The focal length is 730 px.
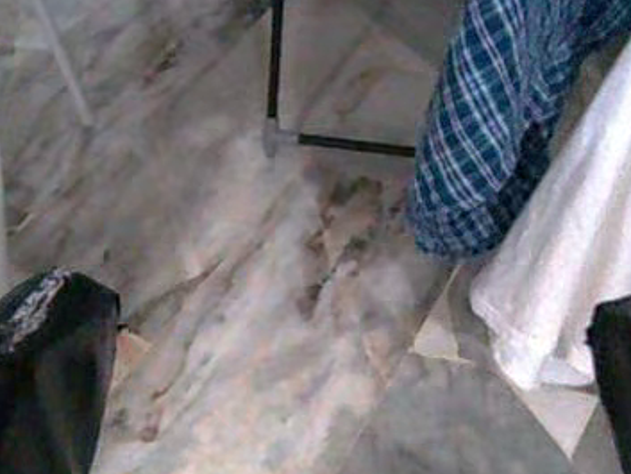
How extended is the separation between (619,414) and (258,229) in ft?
3.293

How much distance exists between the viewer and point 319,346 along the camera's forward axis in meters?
0.962

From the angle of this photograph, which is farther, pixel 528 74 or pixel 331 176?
pixel 331 176

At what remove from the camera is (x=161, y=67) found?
4.384ft

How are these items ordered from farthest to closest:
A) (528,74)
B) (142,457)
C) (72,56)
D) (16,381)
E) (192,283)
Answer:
(72,56), (192,283), (142,457), (528,74), (16,381)

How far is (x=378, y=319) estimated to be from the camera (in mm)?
994

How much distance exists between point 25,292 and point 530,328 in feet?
2.094

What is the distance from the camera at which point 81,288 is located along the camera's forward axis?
88 millimetres

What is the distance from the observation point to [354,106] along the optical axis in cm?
128.2

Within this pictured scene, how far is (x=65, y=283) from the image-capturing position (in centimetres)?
8.7

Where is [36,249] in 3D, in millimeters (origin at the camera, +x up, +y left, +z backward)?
(-20, 408, -1048)

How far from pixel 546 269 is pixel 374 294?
1.335 ft

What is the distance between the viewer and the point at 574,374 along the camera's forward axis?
0.709 metres

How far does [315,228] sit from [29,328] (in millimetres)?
1023

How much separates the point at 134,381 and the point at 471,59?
590mm

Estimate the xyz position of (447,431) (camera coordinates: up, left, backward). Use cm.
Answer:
(-24.4, -16.5, -89.1)

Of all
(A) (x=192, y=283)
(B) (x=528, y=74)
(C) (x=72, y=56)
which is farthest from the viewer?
(C) (x=72, y=56)

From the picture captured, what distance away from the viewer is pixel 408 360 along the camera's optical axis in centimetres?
95.4

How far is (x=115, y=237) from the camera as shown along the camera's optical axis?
1.070 meters

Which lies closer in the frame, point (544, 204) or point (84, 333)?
point (84, 333)

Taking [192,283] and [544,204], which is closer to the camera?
[544,204]

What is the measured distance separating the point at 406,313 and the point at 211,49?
0.670 metres

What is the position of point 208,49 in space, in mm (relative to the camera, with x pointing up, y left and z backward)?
(348, 201, -1373)
